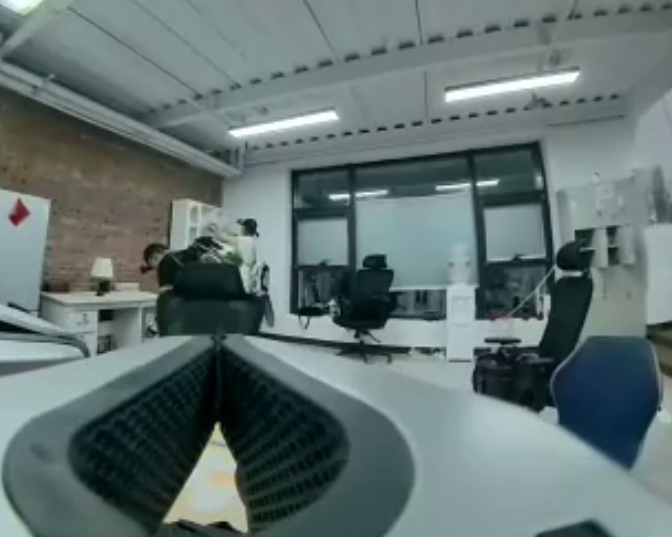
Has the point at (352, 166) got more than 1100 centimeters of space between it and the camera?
no
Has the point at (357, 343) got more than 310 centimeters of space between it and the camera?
yes
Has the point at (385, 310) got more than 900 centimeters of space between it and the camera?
no
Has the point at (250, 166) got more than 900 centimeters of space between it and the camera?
no
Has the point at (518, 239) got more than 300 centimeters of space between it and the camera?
yes
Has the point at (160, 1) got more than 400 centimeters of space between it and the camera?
no
